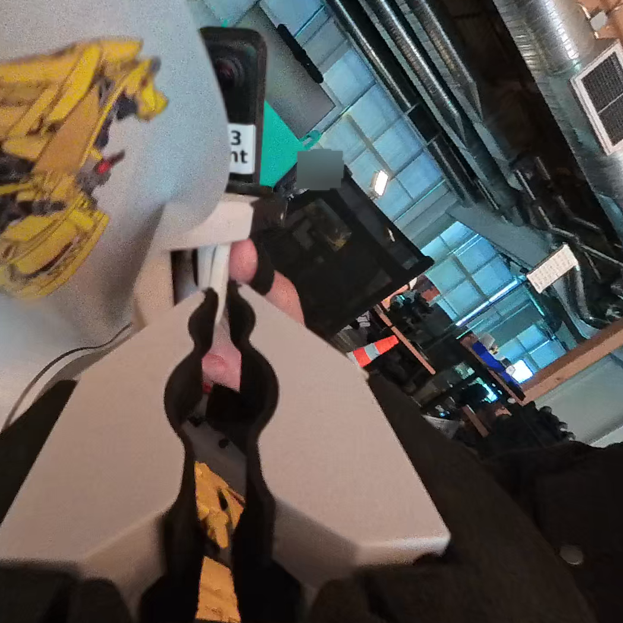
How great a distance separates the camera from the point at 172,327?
0.353ft

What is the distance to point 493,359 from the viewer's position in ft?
16.234

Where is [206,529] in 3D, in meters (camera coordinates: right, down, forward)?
(-0.061, 0.121, 0.251)

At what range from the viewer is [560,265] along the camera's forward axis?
3854mm

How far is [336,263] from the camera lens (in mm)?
1455

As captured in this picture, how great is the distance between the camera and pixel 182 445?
0.077m

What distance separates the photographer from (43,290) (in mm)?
161

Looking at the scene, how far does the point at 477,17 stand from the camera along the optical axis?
5354 mm

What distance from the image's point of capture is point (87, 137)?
0.118 m

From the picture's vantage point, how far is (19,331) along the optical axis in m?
0.278
